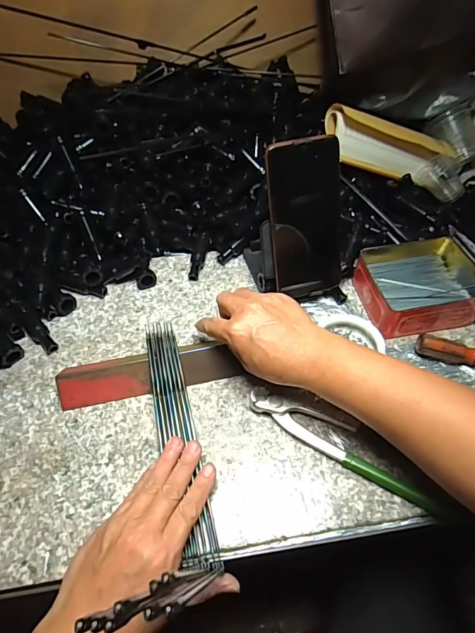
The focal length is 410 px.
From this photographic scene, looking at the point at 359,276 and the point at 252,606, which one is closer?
the point at 359,276

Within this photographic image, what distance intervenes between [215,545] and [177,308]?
0.258 m

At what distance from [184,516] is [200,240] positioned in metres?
0.333

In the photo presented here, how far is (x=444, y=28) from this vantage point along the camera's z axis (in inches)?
19.99

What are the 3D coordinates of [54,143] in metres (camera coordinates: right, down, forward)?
(-0.234, -0.221, 0.520)

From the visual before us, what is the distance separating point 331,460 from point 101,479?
210mm

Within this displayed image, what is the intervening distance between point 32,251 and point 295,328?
1.138 ft

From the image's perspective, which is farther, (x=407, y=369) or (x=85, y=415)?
(x=85, y=415)

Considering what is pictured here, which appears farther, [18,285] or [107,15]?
[107,15]

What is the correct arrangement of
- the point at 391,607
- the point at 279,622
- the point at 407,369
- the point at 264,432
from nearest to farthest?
1. the point at 407,369
2. the point at 264,432
3. the point at 391,607
4. the point at 279,622

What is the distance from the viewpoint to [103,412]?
407mm

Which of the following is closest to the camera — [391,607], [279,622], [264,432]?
[264,432]

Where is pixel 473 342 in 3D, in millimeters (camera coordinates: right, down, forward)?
(264, 30, 455)

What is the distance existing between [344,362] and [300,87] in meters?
0.505

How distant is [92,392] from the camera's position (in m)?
0.410

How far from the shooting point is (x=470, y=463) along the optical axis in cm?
27.4

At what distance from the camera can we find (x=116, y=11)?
1.768ft

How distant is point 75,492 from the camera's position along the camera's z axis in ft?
1.179

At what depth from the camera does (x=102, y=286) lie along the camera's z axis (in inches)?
19.72

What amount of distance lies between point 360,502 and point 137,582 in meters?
0.191

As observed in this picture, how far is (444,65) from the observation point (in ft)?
1.995

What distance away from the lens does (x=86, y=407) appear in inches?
16.13

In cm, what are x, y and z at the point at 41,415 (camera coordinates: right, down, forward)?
(-19.6, 9.8, 40.6)
